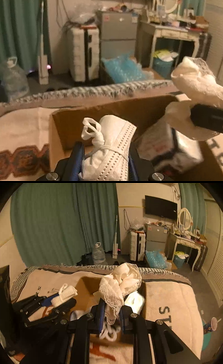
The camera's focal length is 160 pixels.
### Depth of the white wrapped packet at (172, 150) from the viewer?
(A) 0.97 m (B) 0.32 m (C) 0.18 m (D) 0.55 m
(C)

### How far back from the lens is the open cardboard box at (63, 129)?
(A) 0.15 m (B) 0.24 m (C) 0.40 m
(B)

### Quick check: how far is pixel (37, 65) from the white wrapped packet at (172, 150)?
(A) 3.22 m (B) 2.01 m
(B)

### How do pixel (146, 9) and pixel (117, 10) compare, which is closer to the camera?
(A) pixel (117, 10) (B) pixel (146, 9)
(A)

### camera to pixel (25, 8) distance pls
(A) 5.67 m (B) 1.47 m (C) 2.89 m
(B)

